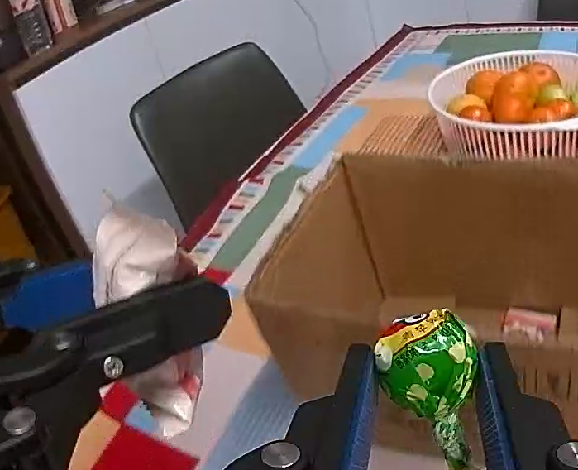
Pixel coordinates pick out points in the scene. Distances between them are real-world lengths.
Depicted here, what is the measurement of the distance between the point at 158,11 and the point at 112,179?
0.428 metres

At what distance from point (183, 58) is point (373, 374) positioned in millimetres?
1293

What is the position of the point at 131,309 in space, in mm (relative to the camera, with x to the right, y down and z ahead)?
(-38, 17, 117)

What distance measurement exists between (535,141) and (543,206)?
0.741 feet

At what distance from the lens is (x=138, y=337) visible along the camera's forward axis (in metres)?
0.116

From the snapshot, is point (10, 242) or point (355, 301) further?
point (10, 242)

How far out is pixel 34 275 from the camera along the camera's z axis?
0.140 m

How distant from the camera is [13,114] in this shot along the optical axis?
3.138 ft

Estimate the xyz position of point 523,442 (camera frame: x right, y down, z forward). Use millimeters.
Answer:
(37, 35, 73)

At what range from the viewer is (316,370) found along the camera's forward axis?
0.967 ft

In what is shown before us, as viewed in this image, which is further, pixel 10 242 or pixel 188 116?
pixel 10 242

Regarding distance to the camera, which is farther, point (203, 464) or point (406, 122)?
point (406, 122)

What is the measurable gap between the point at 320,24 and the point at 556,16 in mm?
830

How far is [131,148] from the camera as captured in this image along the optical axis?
117.7cm

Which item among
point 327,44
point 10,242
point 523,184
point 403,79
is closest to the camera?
point 523,184

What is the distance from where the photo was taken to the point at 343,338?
0.845 feet

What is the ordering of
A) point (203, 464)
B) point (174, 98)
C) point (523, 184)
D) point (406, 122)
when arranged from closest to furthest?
point (523, 184), point (203, 464), point (406, 122), point (174, 98)

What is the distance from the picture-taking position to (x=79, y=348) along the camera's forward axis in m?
0.099

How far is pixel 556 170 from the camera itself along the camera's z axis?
288 mm

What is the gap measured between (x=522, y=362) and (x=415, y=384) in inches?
5.15

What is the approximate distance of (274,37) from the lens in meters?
1.545

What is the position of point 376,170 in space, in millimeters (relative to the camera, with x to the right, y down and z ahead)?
(63, -47, 362)

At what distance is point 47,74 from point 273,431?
908 mm
